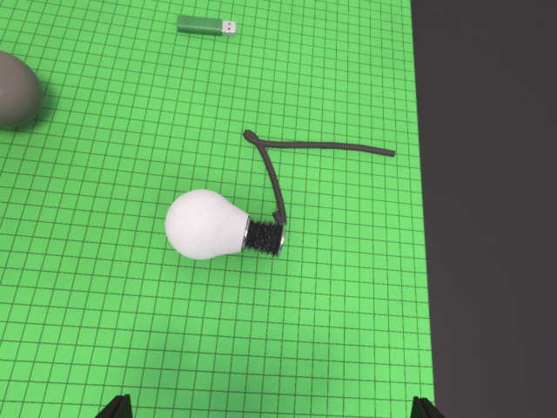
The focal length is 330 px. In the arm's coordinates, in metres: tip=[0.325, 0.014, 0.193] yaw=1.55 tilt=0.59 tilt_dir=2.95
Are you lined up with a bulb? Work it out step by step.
Bulb: pixel (218, 227)
Going straight down, the gripper lands at: (254, 363)
Gap right in the picture ≈ -0.027 m
Gap up in the picture ≈ 0.082 m
Picture right, in the arm's axes = (cos(yaw), sin(yaw)) = (cos(1.55), sin(1.55)) = (0.021, 1.000)
Picture up, in the arm's axes = (-sin(yaw), cos(yaw)) = (-1.000, 0.021)
Move = gap right · picture right + gap up · picture up = -0.027 · (0.021, 1.000) + 0.082 · (-1.000, 0.021) = (-0.083, -0.025) m
Goal = tip + move = (0.325, 0.014) + (-0.083, -0.025) = (0.242, -0.011) m
Distance to move = √((-0.083)² + (-0.025)²) = 0.087 m
Lined up (within 0.02 m)? 0.087 ≥ 0.02, so no
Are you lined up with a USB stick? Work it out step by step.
USB stick: pixel (205, 26)
Going straight down, the gripper lands at: (254, 363)
Gap right in the picture ≈ -0.051 m
Gap up in the picture ≈ 0.269 m
Picture right, in the arm's axes = (cos(yaw), sin(yaw)) = (cos(1.55), sin(1.55)) = (0.021, 1.000)
Picture up, in the arm's axes = (-sin(yaw), cos(yaw)) = (-1.000, 0.021)
Move = gap right · picture right + gap up · picture up = -0.051 · (0.021, 1.000) + 0.269 · (-1.000, 0.021) = (-0.270, -0.045) m
Goal = tip + move = (0.325, 0.014) + (-0.270, -0.045) = (0.055, -0.031) m
Distance to move = √((-0.270)² + (-0.045)²) = 0.274 m
Lined up (within 0.02 m)? 0.274 ≥ 0.02, so no
